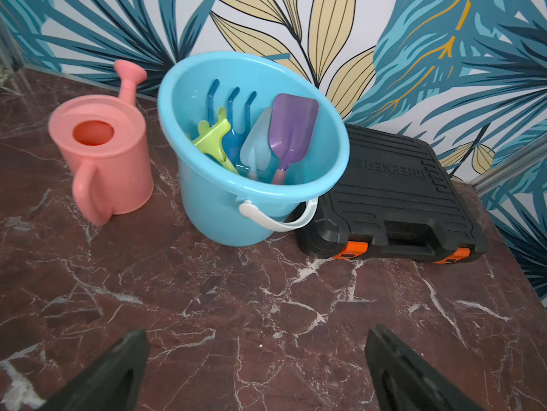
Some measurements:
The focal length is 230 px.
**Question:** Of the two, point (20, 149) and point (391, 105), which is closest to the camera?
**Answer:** point (20, 149)

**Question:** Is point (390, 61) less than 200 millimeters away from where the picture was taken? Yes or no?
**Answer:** no

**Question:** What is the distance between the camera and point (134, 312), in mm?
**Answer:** around 270 millimeters

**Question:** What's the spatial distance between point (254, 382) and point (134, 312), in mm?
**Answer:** around 167 millimeters

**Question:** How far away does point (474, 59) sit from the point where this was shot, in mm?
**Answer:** around 476 millimeters

